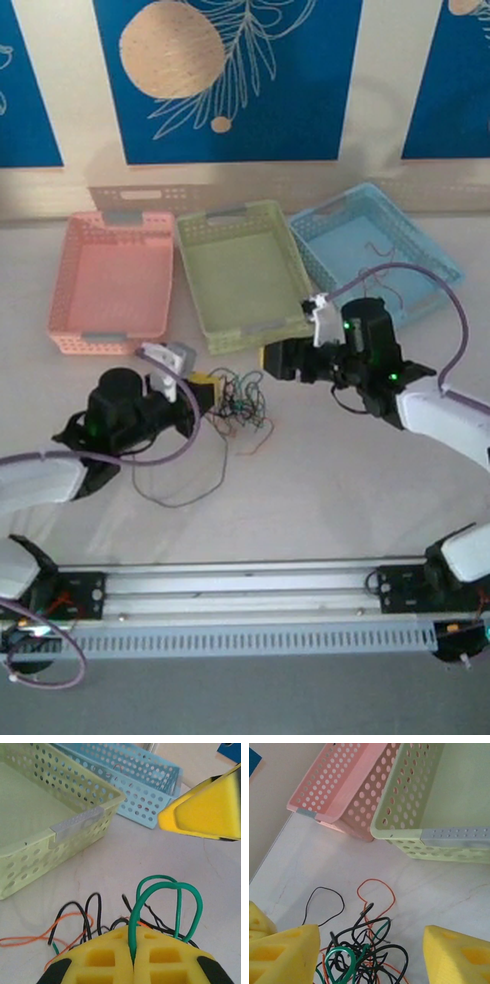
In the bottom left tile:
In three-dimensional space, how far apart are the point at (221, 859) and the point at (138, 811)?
208 millimeters.
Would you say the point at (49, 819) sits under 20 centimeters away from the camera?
No.
